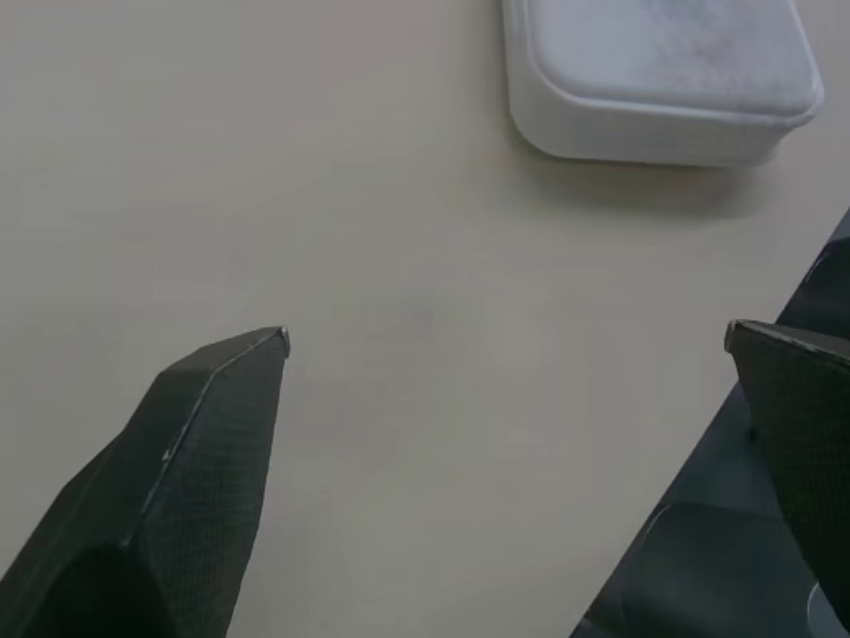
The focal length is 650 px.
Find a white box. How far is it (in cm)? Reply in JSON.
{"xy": [656, 40], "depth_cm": 17.2}
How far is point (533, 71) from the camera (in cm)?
16.5
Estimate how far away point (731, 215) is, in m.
0.19
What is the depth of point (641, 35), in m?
0.17
